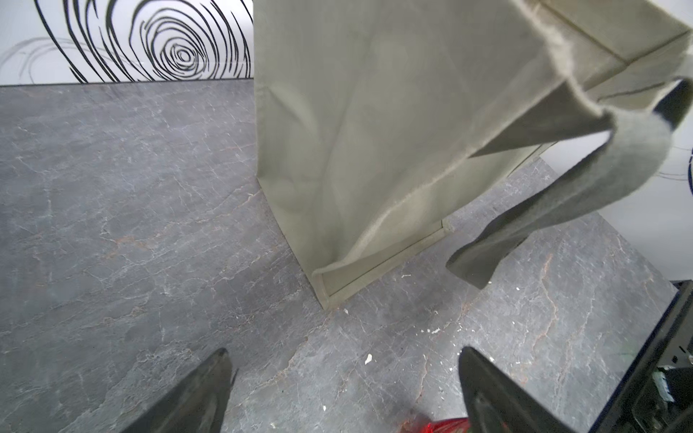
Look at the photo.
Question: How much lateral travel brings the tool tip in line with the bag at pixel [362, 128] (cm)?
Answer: right: 1.1

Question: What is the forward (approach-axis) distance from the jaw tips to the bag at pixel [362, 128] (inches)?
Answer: 3.6

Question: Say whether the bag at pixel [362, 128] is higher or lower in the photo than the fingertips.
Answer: higher

